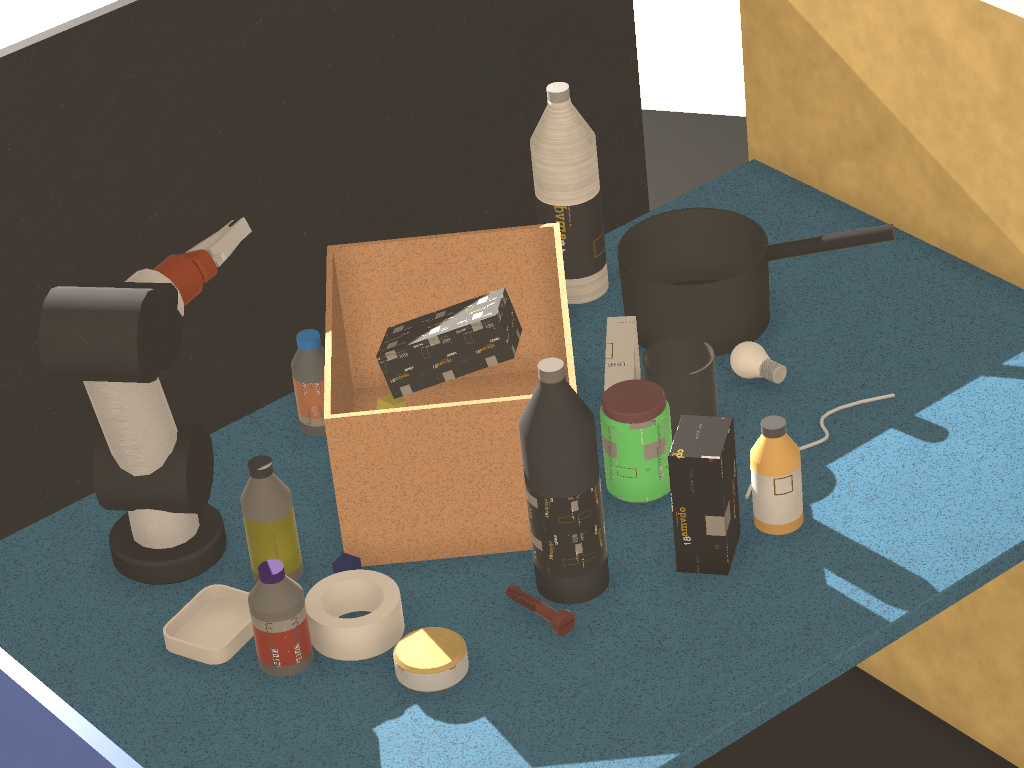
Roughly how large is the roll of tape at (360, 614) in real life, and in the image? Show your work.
Real size: about 10.9 cm
Opposite edges: (308, 622), (401, 608)
Size in pixels = sqrt((401 - 308)^2 + (622 - 608)^2) = 94 px
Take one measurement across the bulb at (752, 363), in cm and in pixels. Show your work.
Real size: about 7.0 cm
Opposite edges: (735, 348), (776, 383)
Size in pixels = sqrt((776 - 735)^2 + (383 - 348)^2) = 54 px
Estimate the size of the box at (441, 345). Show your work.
Real size: about 18.2 cm
Opposite edges: (380, 366), (517, 320)
Size in pixels = sqrt((517 - 380)^2 + (366 - 320)^2) = 145 px
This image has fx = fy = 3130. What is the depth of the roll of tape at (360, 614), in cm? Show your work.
Depth = focal length * real size / size in pixels = 3130 * 10.9 / 94 = 362.9 cm
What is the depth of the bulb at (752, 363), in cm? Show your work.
Depth = focal length * real size / size in pixels = 3130 * 7.0 / 54 = 405.7 cm
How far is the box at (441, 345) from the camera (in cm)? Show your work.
Depth = focal length * real size / size in pixels = 3130 * 18.2 / 145 = 392.9 cm
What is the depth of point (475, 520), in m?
3.777
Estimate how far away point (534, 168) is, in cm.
417.9
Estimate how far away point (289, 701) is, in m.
3.603
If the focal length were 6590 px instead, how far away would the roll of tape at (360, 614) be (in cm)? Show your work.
Depth = focal length * real size / size in pixels = 6590 * 10.9 / 94 = 764.2 cm
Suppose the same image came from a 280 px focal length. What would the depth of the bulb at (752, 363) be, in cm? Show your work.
Depth = focal length * real size / size in pixels = 280 * 7.0 / 54 = 36.3 cm
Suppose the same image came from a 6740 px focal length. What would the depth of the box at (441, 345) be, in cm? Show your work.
Depth = focal length * real size / size in pixels = 6740 * 18.2 / 145 = 846.0 cm
